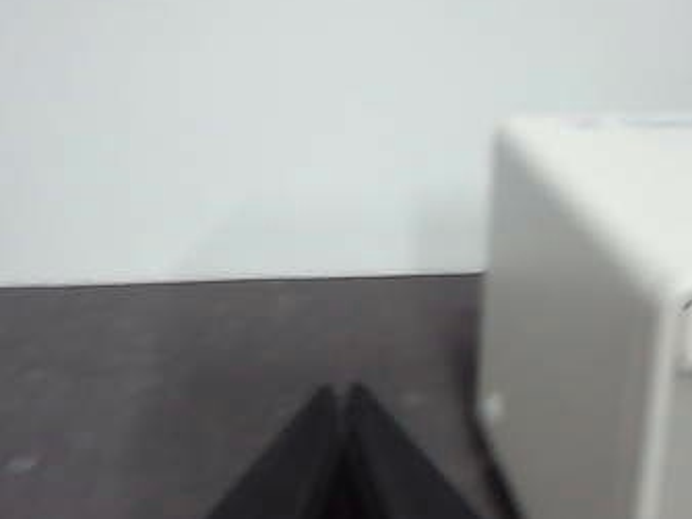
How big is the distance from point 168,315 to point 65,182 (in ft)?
0.437

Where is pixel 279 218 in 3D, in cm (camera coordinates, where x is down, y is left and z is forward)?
(-3.4, 5.4, 76.6)

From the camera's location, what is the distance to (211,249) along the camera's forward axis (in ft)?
2.527

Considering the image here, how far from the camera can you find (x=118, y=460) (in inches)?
21.75

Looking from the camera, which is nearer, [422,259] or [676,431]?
[676,431]

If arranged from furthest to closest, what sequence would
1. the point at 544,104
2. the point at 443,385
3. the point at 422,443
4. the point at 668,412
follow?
the point at 544,104 → the point at 443,385 → the point at 422,443 → the point at 668,412

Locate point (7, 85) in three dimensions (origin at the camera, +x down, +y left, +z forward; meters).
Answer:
(-0.130, 0.254, 0.698)

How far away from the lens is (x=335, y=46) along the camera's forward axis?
2.339ft

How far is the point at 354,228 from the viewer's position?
778mm

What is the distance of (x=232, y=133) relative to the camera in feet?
2.402

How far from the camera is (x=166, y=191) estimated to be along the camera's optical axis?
745mm

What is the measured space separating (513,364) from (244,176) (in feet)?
1.151

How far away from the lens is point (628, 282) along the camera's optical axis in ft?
1.030

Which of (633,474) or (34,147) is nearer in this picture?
(633,474)

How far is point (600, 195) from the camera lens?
362mm

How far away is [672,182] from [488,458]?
0.239 m

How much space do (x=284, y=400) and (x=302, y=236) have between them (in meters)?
0.194

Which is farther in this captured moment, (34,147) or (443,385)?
(34,147)

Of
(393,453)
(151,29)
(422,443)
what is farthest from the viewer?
(151,29)

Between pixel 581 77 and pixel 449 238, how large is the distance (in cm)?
17.1

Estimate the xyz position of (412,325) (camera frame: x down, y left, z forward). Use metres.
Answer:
(0.050, -0.050, 0.715)

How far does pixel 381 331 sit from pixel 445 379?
0.254 ft

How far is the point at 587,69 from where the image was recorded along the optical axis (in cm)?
74.2
